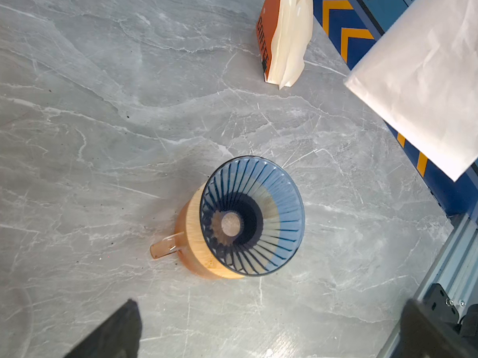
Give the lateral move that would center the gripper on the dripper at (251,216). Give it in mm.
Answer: Left by 20 millimeters.
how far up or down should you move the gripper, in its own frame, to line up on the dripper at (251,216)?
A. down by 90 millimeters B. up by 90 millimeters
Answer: A.
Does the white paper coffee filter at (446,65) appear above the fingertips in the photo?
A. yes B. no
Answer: A.
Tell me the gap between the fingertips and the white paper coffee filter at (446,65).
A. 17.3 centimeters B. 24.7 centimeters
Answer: A.
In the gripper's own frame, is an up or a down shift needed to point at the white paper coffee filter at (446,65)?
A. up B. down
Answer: A.
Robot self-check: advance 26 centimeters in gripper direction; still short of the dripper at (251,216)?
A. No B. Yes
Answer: A.
